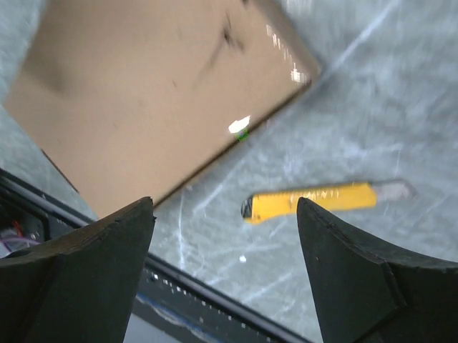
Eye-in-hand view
Query: Swinging the camera to the left, is the box at (131, 89) lost from view later or earlier than the middle of the current shot?
Result: later
Query: To push the box at (131, 89) off the farther of the photo's left and right edges, which side of it do I poke, right or left?
Result: left
